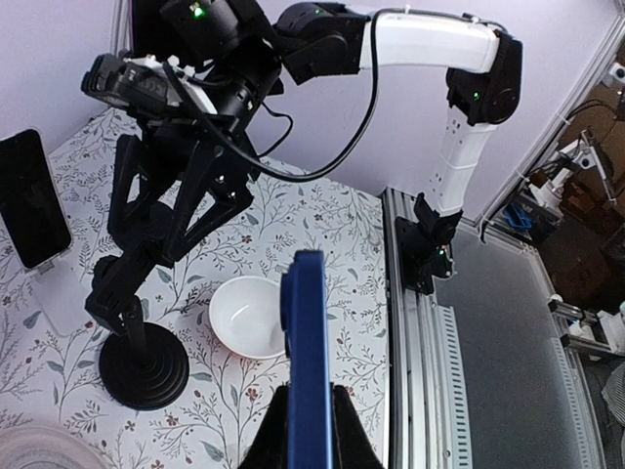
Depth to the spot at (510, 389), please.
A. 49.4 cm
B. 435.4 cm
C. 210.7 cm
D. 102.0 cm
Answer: A
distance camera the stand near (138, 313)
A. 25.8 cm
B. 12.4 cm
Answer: A
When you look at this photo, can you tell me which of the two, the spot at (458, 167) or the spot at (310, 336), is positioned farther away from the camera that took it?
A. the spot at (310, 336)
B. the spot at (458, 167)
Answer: B
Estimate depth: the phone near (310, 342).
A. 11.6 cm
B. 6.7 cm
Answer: B
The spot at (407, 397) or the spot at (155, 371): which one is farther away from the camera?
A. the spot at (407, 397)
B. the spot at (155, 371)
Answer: A
